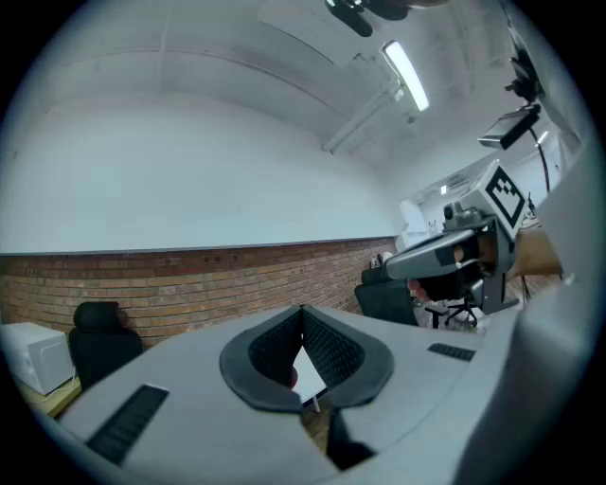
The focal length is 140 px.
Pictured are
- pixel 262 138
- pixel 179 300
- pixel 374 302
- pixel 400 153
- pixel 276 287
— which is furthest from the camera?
pixel 400 153

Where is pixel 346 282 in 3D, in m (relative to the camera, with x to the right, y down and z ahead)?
(0.488, 0.478, 1.459)

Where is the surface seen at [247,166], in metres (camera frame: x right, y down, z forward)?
(-0.424, -0.578, 1.025)

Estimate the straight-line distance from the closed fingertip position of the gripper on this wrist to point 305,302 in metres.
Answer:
1.105

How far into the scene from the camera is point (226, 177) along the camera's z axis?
0.894 meters

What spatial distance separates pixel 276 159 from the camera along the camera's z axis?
123.7cm

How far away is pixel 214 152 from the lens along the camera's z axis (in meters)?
0.881

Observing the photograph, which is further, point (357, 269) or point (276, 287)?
point (357, 269)

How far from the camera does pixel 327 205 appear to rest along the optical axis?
4.800ft

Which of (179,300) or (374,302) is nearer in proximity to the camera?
(179,300)

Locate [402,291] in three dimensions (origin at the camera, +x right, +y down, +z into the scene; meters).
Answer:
(0.905, 0.468, 1.062)

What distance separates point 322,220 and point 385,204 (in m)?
2.208

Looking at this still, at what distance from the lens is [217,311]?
74.2 cm

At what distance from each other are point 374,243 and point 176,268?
2.404 meters

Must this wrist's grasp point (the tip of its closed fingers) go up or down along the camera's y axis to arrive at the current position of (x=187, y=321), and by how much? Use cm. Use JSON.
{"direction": "down", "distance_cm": 42.6}

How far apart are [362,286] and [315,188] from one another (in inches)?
42.78

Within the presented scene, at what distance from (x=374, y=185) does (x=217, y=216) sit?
9.634ft

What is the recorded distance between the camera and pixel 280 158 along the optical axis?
127.6 cm

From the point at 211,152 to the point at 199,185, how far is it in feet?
1.032

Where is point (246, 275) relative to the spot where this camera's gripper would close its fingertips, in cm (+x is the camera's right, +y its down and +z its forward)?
(-37.9, 19.8, 81.4)

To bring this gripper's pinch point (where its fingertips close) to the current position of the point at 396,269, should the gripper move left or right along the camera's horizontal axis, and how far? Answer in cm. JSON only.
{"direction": "right", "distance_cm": 9.6}

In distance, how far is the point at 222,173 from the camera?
87.9 cm

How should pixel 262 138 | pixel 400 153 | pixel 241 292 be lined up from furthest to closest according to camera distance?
1. pixel 400 153
2. pixel 262 138
3. pixel 241 292

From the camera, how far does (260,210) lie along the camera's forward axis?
984mm

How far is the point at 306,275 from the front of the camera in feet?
3.951

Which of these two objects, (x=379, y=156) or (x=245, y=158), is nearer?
(x=245, y=158)

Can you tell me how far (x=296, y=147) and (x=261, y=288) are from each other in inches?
60.69
